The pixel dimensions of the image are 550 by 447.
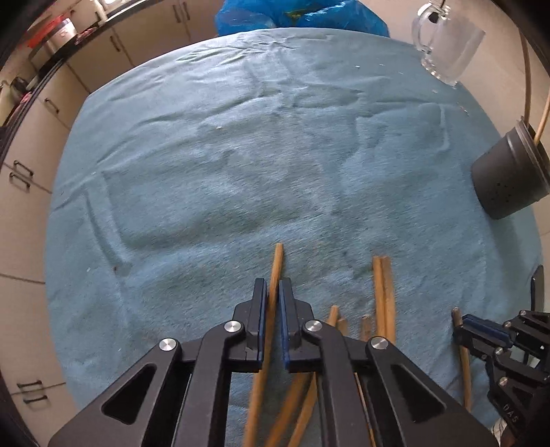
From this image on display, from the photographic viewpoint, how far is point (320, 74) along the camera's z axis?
0.182 meters

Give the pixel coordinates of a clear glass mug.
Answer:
(447,45)

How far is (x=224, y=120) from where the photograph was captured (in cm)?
16.4

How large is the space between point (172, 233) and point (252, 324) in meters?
0.091

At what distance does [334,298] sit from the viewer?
12.5 cm

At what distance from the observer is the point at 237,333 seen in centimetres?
7.4

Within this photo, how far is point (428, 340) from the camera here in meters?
0.113

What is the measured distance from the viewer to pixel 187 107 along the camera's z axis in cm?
17.1

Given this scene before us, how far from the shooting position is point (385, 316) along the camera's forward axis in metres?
0.118

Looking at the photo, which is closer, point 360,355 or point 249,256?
point 360,355

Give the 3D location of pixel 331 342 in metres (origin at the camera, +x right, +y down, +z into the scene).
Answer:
(0.022, 0.041, 0.068)

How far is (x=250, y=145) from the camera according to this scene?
15.5cm

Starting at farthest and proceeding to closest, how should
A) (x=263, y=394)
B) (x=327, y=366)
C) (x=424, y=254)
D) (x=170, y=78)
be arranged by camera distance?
(x=170, y=78), (x=424, y=254), (x=263, y=394), (x=327, y=366)

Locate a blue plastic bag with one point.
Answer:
[303,15]

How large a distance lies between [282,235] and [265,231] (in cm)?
1.1

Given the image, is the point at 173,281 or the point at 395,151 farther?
the point at 395,151

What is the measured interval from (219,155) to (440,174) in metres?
0.201

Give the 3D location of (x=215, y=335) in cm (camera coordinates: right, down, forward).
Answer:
(-2.2, 4.0, 7.2)
